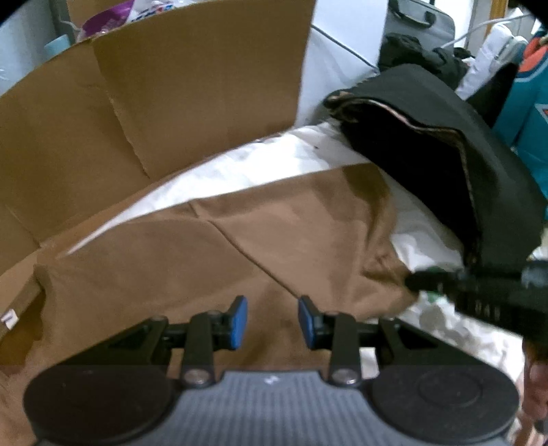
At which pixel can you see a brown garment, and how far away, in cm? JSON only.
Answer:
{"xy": [291, 240], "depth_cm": 23.1}

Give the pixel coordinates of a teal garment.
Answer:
(527, 102)

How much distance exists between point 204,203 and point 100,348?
8.13 inches

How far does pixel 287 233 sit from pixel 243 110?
0.176 meters

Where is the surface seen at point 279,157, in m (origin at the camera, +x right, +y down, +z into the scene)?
(0.010, -0.101, 0.296)

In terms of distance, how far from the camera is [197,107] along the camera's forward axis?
0.839 feet

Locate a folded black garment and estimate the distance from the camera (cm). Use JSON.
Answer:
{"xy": [480, 154], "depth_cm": 15.5}

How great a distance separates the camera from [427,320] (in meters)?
0.193

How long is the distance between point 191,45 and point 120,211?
0.742 ft

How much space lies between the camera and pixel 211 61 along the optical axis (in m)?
0.209

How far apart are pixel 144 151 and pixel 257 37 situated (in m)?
0.184

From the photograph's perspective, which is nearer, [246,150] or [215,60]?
[215,60]

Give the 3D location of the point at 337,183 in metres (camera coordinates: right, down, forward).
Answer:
(0.071, -0.062, 0.263)

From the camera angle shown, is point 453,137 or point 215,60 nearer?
point 453,137

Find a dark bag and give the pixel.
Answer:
(421, 20)

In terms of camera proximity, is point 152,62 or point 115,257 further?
point 115,257

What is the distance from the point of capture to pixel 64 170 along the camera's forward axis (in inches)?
9.04

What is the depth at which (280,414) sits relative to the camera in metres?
0.048

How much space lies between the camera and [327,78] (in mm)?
339

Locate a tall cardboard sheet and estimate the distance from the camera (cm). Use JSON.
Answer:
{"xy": [171, 85], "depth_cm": 21.2}

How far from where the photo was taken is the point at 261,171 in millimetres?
282

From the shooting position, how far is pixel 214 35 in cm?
18.1
